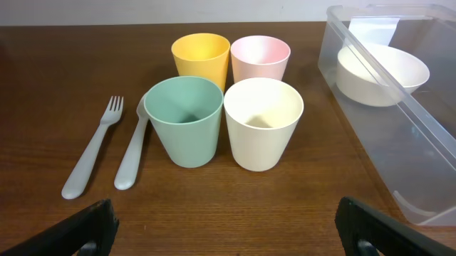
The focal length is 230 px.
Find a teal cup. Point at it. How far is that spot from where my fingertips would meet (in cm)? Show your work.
Where the fingertips would meet: at (226, 210), depth ≈ 9.5 cm
Teal cup: at (184, 99), depth ≈ 27.0 cm
Ahead = object depth - fingertip depth = 27.0 - 9.5 = 17.5 cm
Right of the fingertips ≈ -5.2 cm
Down from the fingertips ≈ -6.8 cm
Total distance = √(ahead² + right² + down²) = √(17.5² + (-5.2)² + (-6.8)²) = 19.5 cm
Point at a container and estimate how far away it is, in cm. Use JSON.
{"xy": [404, 129], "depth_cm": 20.9}
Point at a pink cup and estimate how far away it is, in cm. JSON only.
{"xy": [260, 52], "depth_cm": 33.1}
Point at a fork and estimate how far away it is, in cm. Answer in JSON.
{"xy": [78, 178], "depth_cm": 25.3}
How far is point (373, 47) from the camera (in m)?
0.361
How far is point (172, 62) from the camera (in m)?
0.439
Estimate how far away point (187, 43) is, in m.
0.321
